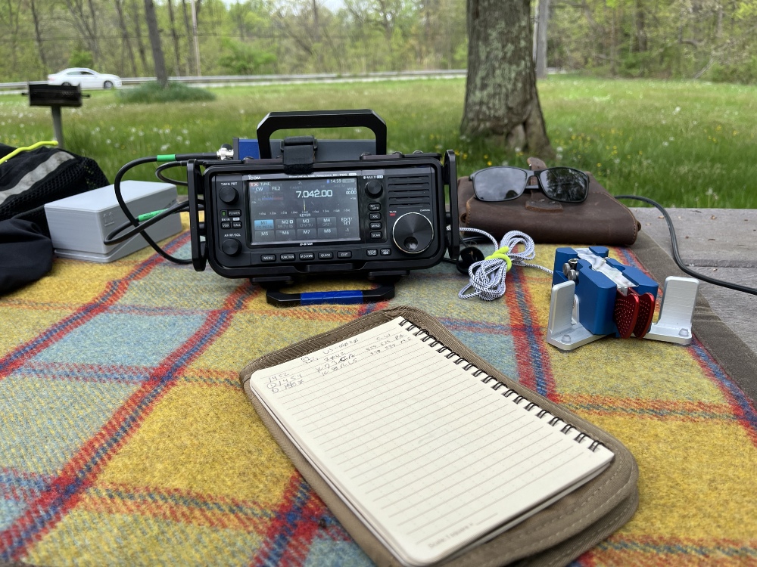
Operator: Of the sunglasses at <519, 182> and the white coiled cord at <498, 264>, which has the smaller depth?
Robot: the white coiled cord
Operator: Need the dark sunglass lens at <499, 184>'s length.
Robot: 5.7 centimeters
Operator: Along its longest axis, how long is the sunglasses at <519, 182>?
Robot: 12.6 centimeters
